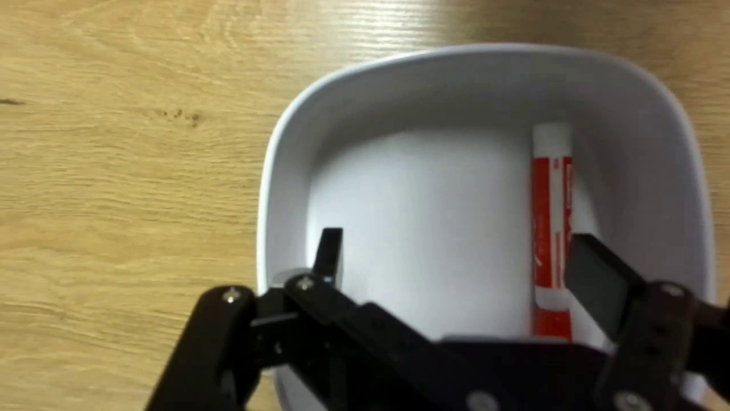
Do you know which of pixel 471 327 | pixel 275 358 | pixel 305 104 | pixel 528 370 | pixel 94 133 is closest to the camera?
pixel 528 370

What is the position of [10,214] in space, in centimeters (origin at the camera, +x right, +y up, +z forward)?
(-20.9, -0.5, 24.5)

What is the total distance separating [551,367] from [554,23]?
19.4 centimetres

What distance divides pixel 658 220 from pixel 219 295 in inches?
7.42

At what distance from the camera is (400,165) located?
0.22m

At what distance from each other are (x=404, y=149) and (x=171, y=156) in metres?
0.13

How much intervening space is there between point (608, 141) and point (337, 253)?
0.497 feet

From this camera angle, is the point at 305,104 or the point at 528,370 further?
the point at 305,104

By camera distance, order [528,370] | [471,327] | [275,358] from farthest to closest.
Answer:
[471,327] → [275,358] → [528,370]

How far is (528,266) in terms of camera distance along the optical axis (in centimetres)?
21.8

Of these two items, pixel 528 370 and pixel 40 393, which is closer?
pixel 528 370

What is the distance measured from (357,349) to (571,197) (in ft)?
0.53

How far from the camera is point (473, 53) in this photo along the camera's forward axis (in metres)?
0.18

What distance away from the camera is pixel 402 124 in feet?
0.72

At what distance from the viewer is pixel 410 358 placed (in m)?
0.08

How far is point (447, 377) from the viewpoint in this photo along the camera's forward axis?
0.08 m

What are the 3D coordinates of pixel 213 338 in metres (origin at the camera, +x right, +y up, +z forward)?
(-0.036, -0.031, 0.096)

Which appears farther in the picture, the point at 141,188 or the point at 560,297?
the point at 141,188

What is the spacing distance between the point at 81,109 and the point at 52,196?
0.174ft

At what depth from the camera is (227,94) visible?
0.769ft

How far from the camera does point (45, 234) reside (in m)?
0.24

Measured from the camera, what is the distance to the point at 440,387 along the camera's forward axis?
74mm

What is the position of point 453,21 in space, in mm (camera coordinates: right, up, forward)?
(46, 99, 225)
